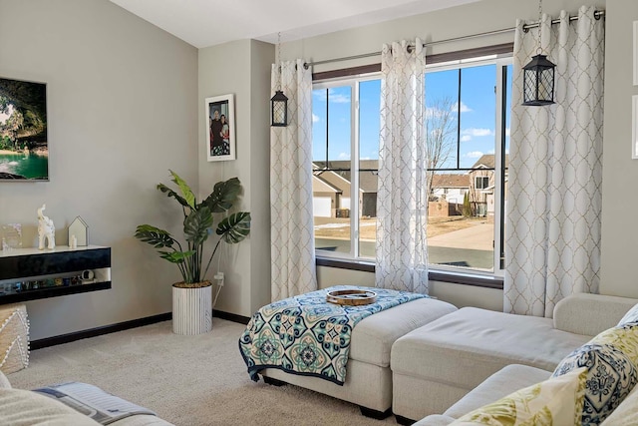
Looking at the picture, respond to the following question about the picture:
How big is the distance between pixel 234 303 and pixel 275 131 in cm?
161

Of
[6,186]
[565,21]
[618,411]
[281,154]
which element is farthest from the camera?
[281,154]

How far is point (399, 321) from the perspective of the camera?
3250 millimetres

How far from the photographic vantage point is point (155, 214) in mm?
5152

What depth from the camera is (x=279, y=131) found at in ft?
16.4

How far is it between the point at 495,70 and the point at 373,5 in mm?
995

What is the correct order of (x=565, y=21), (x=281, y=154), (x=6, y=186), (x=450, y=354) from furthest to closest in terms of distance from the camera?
(x=281, y=154), (x=6, y=186), (x=565, y=21), (x=450, y=354)

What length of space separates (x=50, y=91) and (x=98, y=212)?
1.01 metres

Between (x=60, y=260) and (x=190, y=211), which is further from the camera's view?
(x=190, y=211)

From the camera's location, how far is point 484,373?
270 cm

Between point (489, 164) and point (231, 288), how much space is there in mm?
2532

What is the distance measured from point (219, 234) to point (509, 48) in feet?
9.11

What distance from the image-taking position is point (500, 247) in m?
4.07

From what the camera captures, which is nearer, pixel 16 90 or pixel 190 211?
pixel 16 90

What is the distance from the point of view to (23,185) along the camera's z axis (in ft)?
14.0

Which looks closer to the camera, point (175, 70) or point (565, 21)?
point (565, 21)

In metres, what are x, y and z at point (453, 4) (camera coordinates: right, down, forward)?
(0.95, -1.48, 4.05)

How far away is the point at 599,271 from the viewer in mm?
3453

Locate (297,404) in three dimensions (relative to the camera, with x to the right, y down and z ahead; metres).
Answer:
(-0.12, 1.11, 3.30)

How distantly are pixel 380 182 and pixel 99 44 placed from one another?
2.56 metres

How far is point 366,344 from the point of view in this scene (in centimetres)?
310

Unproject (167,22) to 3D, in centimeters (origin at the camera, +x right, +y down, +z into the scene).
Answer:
(-131, -165, 496)

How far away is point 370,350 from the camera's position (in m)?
3.07
